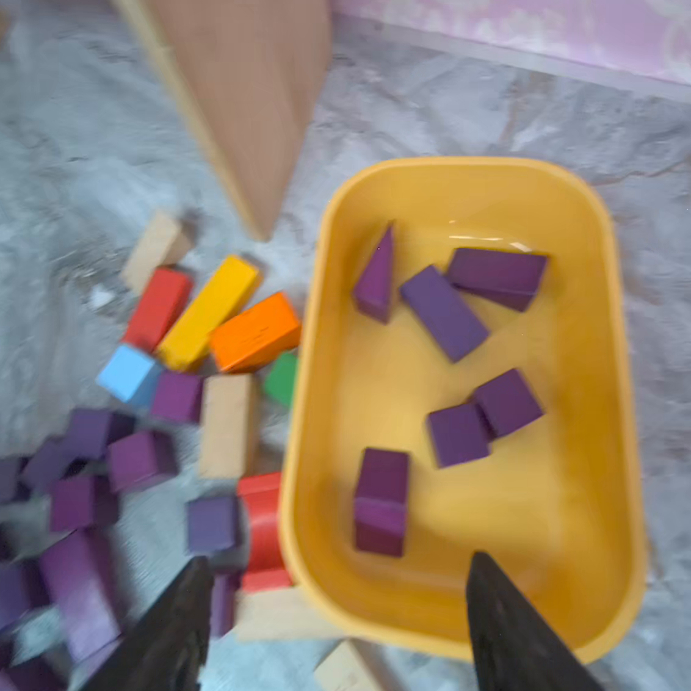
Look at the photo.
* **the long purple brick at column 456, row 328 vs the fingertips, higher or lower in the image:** higher
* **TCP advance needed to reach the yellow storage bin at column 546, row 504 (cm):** 12
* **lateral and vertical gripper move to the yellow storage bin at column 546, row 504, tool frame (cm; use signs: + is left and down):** (-12, 10)
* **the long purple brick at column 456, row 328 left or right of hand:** right
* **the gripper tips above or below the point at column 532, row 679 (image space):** above
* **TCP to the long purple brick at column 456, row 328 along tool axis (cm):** 18
